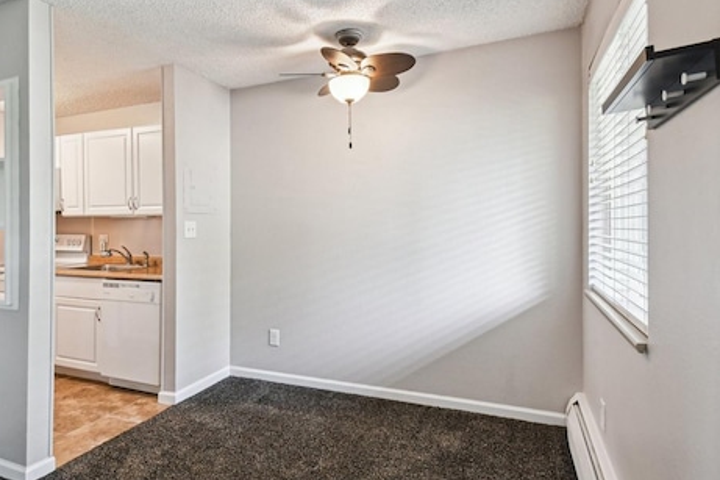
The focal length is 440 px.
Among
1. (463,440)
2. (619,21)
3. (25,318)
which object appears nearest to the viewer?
(619,21)

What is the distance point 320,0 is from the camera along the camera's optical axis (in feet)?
7.22

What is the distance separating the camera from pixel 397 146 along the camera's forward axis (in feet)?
10.1

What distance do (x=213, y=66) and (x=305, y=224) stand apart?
1322 mm

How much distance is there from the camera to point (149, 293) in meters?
3.15

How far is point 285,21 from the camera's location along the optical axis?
2.40 m

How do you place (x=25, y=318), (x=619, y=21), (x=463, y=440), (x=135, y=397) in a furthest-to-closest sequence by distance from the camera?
(x=135, y=397)
(x=463, y=440)
(x=25, y=318)
(x=619, y=21)

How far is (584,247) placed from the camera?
2.62m

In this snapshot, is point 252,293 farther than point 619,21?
Yes

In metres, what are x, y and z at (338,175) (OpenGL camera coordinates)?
(-0.17, 0.48, -3.24)

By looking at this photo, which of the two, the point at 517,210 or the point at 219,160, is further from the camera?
the point at 219,160

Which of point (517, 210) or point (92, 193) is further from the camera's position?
point (92, 193)

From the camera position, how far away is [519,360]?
285 centimetres

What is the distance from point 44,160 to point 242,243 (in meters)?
1.63

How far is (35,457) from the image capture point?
2.09 meters

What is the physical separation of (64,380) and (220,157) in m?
2.27

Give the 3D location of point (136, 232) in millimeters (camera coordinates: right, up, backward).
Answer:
(-2143, 78, -4035)

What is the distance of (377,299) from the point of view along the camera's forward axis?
3.17 metres

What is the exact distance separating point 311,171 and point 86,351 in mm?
2299

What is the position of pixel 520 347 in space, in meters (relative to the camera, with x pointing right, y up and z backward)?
(1.00, -0.68, -2.85)

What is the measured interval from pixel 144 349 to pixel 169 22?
7.41 ft

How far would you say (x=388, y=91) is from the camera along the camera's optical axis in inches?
115

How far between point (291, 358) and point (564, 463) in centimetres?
193
